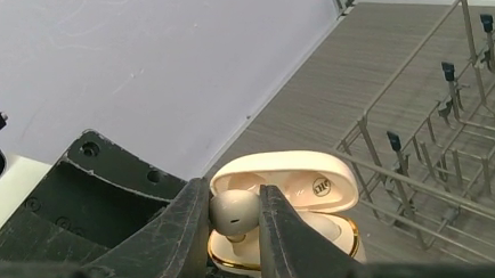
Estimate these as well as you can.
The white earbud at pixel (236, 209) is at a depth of 144 millimeters.
